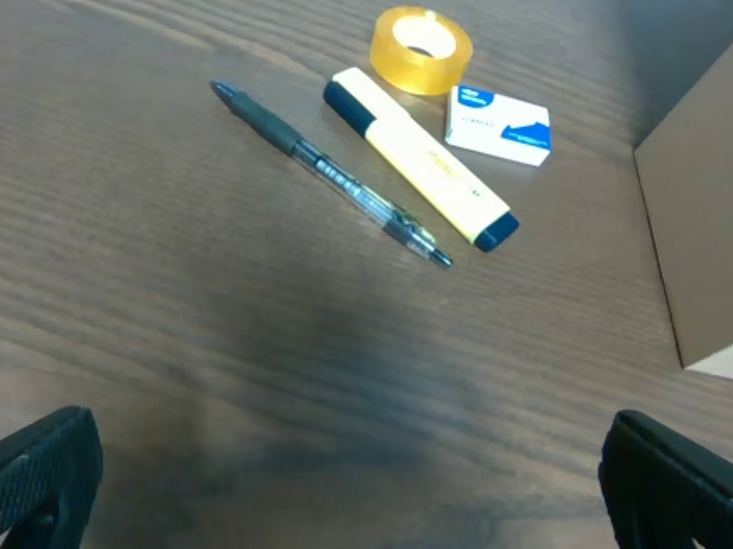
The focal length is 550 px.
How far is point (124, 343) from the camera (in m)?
0.196
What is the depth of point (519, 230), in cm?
26.4
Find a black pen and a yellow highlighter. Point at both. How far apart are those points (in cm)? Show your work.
Black pen: pixel (277, 132), depth ≈ 25.4 cm
Yellow highlighter: pixel (434, 171), depth ≈ 25.5 cm
Offset in the image plane ≈ 7.5 cm
Depth offset = 25.5 - 25.4 = 0.1 cm
Straight-line distance = √(offset in the image plane² + depth offset²) = √(7.5² + 0.1²) = 7.5 cm
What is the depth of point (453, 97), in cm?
28.3
